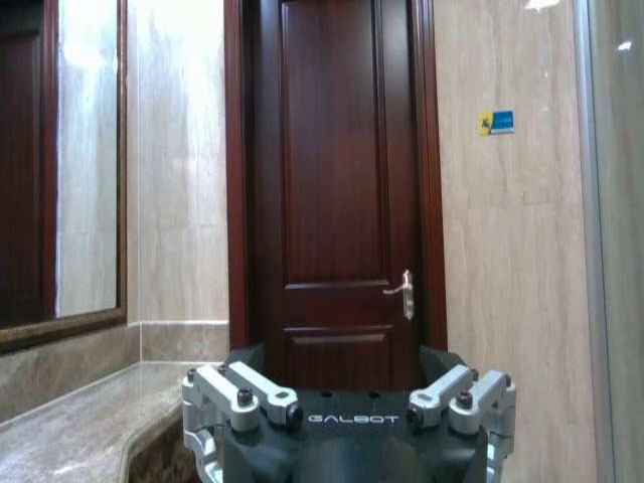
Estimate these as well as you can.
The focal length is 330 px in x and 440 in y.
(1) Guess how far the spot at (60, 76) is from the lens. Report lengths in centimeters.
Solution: Roughly 115.8 cm.
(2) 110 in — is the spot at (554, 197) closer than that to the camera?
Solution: Yep.
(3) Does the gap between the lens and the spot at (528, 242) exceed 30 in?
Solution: Yep.
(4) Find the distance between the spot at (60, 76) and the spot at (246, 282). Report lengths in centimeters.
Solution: The distance is about 85.2 cm.
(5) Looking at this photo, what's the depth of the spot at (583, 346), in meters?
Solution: Depth: 1.189 m.
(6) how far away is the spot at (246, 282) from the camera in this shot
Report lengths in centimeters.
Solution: Its depth is about 129.6 cm.
